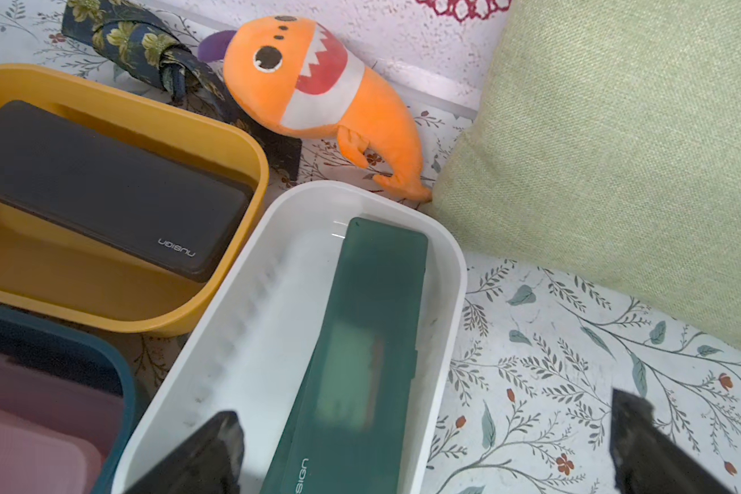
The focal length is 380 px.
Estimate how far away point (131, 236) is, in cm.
27.2
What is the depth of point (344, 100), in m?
0.364
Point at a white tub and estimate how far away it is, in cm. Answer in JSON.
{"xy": [253, 332], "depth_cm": 30.7}
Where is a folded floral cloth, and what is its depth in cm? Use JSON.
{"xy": [122, 26], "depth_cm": 37.5}
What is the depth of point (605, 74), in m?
0.267
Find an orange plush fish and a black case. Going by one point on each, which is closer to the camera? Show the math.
Orange plush fish: pixel (310, 79), depth ≈ 34.4 cm
Black case: pixel (86, 191), depth ≈ 27.8 cm
Depths: 27.8 < 34.4
Closer: black case
